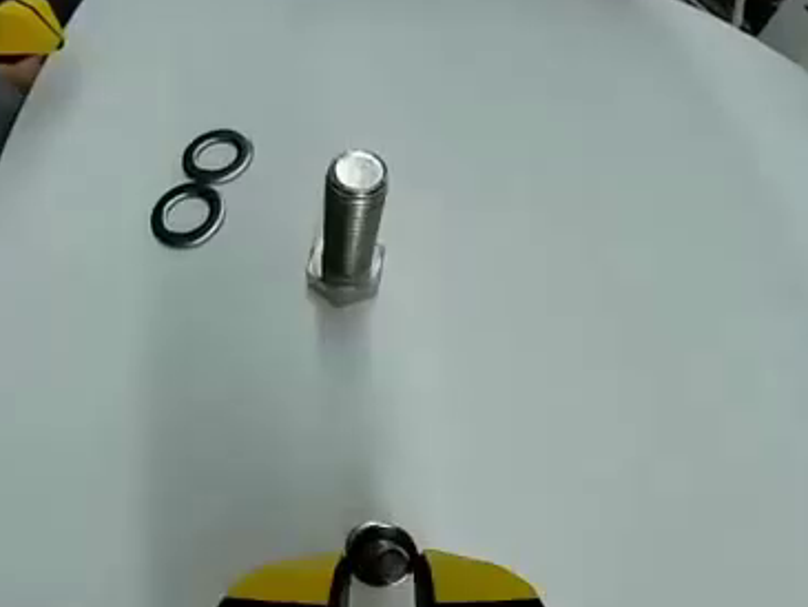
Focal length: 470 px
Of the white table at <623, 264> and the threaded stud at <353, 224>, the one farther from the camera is the white table.
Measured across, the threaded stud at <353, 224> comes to 2 cm.
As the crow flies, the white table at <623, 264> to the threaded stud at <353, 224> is 15 cm.
